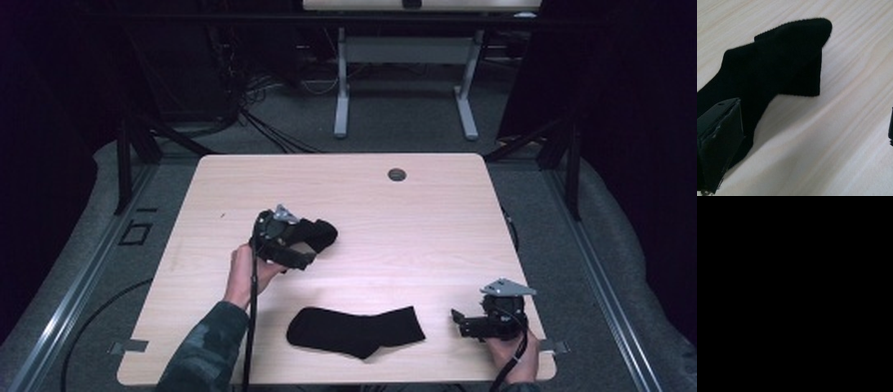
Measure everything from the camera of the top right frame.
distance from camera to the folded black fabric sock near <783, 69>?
About 0.167 m
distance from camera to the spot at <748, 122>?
About 0.166 m
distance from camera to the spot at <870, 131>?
About 0.164 m
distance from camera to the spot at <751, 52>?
About 0.174 m
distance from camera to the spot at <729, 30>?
About 0.209 m
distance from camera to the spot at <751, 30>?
About 0.209 m
